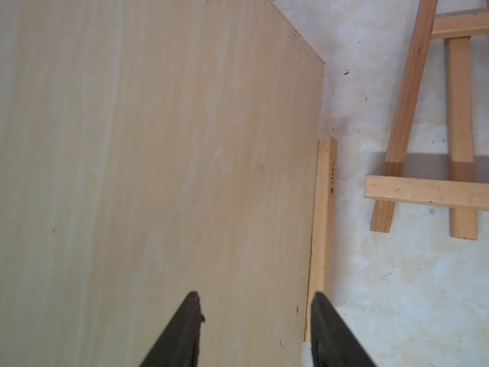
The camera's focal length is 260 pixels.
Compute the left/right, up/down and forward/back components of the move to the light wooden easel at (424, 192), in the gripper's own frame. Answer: Right by 165 mm, down by 51 mm and forward by 152 mm.
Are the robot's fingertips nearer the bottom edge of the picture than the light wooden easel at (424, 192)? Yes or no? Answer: Yes.
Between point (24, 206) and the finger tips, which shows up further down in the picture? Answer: The finger tips.
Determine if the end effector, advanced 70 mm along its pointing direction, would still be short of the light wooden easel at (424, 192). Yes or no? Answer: Yes.
